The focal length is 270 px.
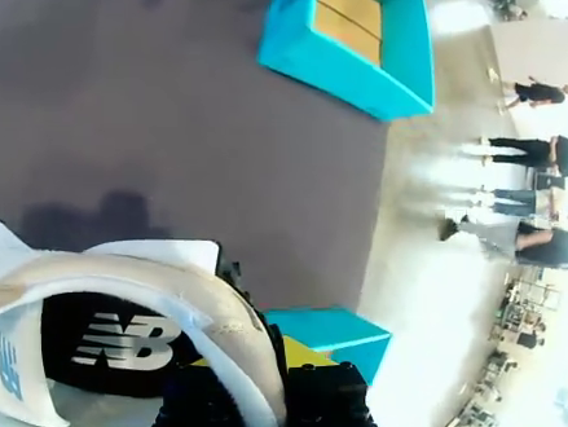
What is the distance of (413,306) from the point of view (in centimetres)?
223.8

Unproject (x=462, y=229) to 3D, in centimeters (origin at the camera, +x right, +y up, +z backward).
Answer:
(205.2, -13.7, -264.4)

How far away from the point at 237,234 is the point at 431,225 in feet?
7.50

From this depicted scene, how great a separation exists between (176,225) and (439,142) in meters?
2.50

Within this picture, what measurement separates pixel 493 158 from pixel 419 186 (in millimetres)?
2398

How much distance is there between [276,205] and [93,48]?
0.38 metres

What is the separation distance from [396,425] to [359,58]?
424.3 cm

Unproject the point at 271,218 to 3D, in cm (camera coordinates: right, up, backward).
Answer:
(-2.1, -0.7, -43.9)

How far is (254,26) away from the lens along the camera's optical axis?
1.263 feet

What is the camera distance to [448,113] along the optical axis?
2.26 meters

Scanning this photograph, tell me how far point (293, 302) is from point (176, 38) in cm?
49.0

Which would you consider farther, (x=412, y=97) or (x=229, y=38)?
(x=412, y=97)

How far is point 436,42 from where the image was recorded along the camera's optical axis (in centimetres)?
219.1

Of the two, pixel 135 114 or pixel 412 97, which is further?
pixel 412 97

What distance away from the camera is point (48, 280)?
0.201 feet

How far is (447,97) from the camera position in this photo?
2.24 metres

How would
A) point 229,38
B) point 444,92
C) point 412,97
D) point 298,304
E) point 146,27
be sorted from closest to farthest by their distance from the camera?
point 146,27
point 229,38
point 412,97
point 298,304
point 444,92

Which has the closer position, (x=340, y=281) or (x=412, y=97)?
(x=412, y=97)

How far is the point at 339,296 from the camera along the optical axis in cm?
54.5

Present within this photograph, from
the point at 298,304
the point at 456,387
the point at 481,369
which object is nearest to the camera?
the point at 298,304

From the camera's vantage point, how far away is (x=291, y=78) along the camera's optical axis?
432 millimetres

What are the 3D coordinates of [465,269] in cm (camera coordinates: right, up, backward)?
(234.0, -65.8, -288.9)

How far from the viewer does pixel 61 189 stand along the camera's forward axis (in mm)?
271
